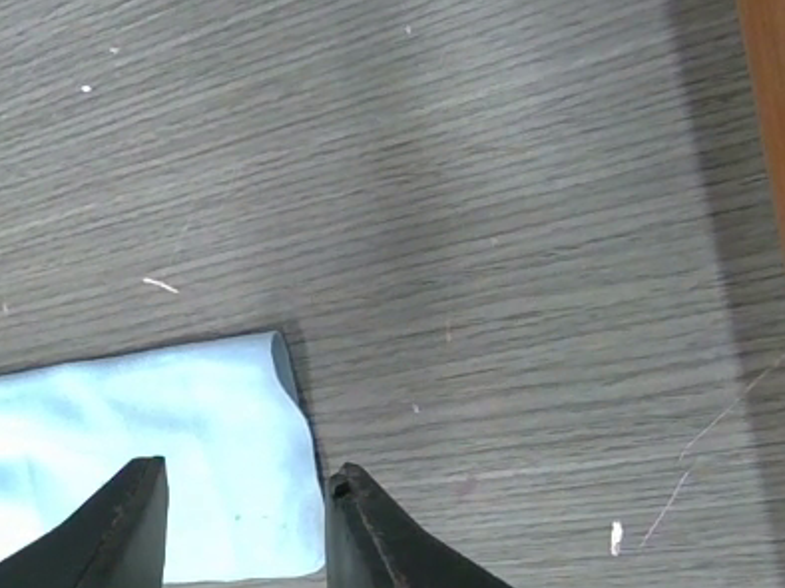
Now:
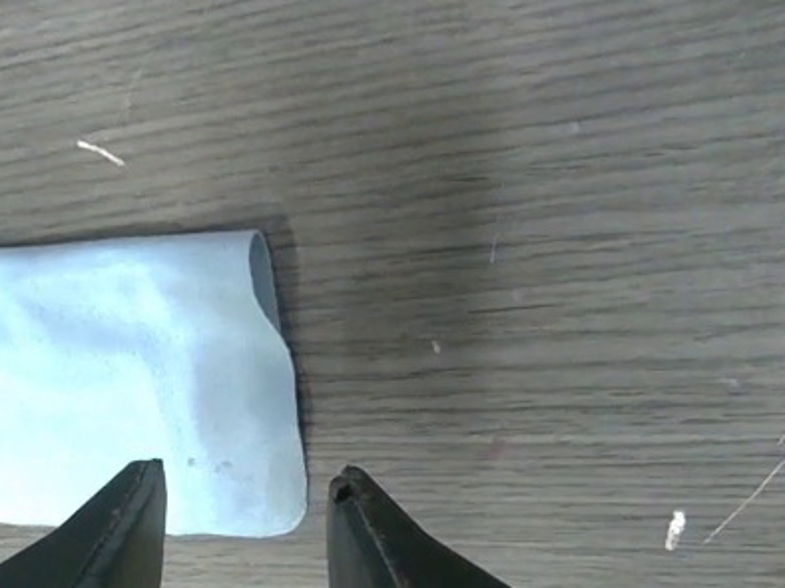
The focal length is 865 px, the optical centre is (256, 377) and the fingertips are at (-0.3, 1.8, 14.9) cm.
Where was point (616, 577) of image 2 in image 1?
[578, 582]
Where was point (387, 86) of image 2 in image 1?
[361, 223]
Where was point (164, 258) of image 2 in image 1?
[210, 357]
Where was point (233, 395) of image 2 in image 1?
[267, 460]
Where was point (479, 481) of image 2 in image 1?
[460, 513]
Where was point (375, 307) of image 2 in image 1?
[368, 382]
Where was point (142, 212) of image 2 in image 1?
[191, 326]
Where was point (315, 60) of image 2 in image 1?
[310, 209]
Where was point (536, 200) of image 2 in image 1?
[474, 293]
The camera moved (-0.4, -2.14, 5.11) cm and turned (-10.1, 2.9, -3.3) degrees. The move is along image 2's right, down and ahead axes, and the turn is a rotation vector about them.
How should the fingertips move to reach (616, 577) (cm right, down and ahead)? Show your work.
In image 1: (578, 582)
Lens distortion: small
With the camera's turn undone = (578, 582) rotated by (10.1, -2.9, 3.3) degrees = (514, 440)
Shift in y = 440 − 577 = -137 px
Pixels from centre = 440 − 377 = 63 px
Depth = (focal length × move down − pixels from centre × move ahead) / shift = (865 × (-2.14) − 63 × 5.11) / (-137) = (-1851.1 − 321.93) / (-137) = -2173.03 / (-137) = 15.9 cm
Right of the camera = (x − centre x) × depth / focal length = (616 − 256) × 15.9 / 865 = 6.6 cm
Down from the camera = (y − centre y) × depth / focal length = (577 − 377) × 15.9 / 865 = 3.7 cm
From the fingertips = (right, down, depth) − fingertips = (6.6, 3.7, 15.9) − (-0.3, 1.8, 14.9) = (6.9, 1.9, 1.0) cm
Between the fingers? no
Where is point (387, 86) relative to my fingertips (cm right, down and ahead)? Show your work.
In image 1: (361, 223)
Lens distortion: small
With the camera's turn undone = (361, 223) rotated by (10.1, -2.9, 3.3) degrees = (334, 66)
Shift in x = 334 − 387 = -53 px
Pixels from centre = 334 − 256 = 78 px
Depth = (focal length × move right − pixels from centre × move ahead) / shift = (865 × (-0.4) − 78 × 5.11) / (-53) = (-346 − 398.58) / (-53) = -744.58 / (-53) = 14.0 cm
Right of the camera = (x − centre x) × depth / focal length = (387 − 256) × 14.0 / 865 = 2.1 cm
Down from the camera = (y − centre y) × depth / focal length = (86 − 377) × 14.0 / 865 = -4.7 cm
From the fingertips = (right, down, depth) − fingertips = (2.1, -4.7, 14.0) − (-0.3, 1.8, 14.9) = (2.4, -6.5, -0.9) cm
Between the fingers? no
